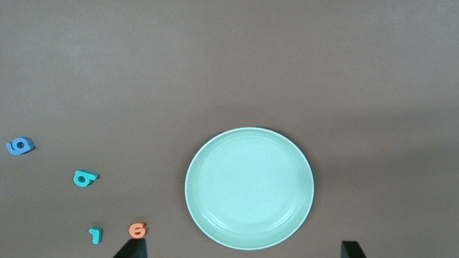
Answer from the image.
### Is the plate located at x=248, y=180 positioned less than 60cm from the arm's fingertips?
Yes

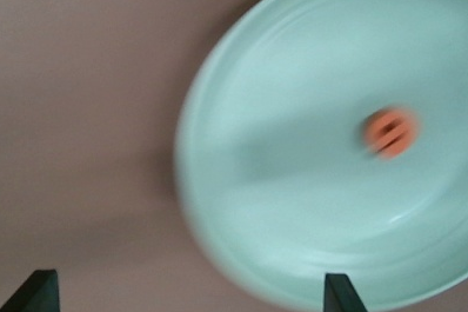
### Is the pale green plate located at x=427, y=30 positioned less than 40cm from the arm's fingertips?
Yes

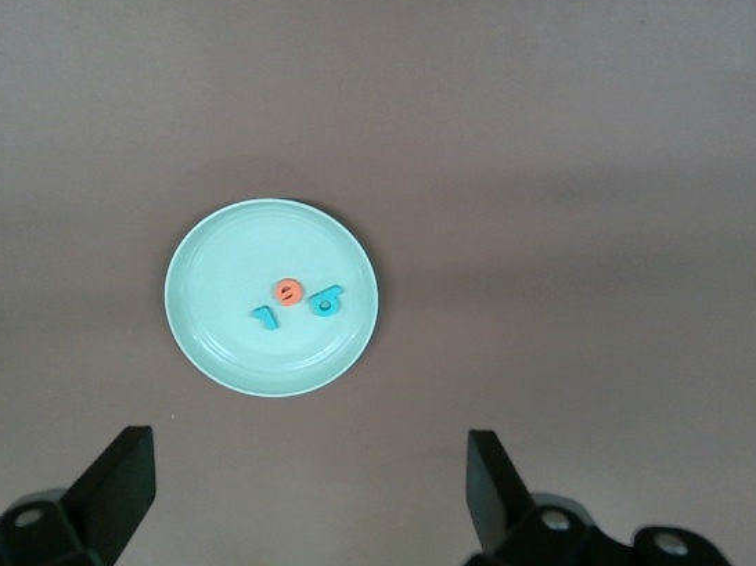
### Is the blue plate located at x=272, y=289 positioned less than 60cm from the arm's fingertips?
Yes

